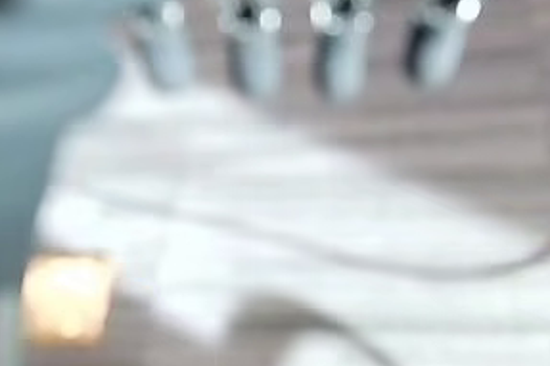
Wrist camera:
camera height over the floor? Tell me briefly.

The camera is at 55.3 centimeters.

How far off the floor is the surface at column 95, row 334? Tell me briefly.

Its height is 0.0 centimeters.

